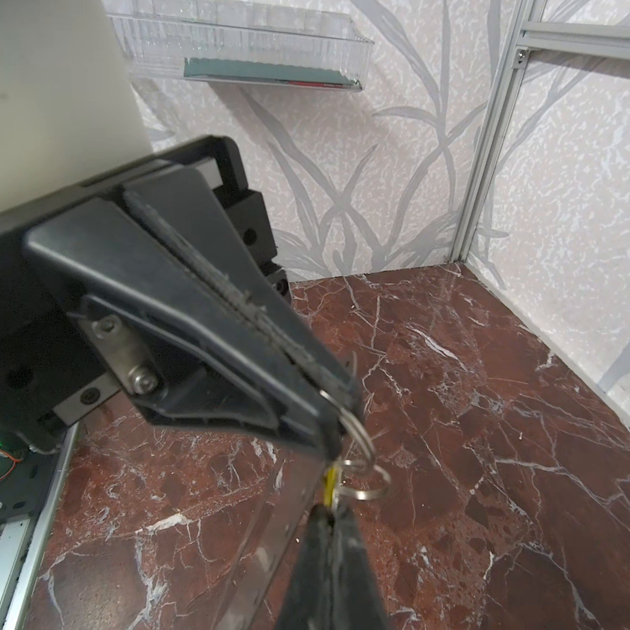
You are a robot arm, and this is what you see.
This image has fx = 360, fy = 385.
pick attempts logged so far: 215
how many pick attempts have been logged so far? 215 pick attempts have been logged so far.
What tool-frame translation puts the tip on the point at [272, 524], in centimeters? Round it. left: 5 cm, down: 26 cm and forward: 18 cm
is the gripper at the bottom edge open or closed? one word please closed
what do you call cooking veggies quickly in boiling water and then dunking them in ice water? blanching
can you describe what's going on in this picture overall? black robot parts are working above a reddish-brown marbled surface with pale veins. curled metal rings and a small bit of yellow are up near the fingertips. behind them are light walls with a grey leafy pattern and a metal frame in the corner.
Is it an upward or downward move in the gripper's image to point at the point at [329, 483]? up
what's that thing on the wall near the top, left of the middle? it's a clear plastic tray or shelf with something flat and teal in it.
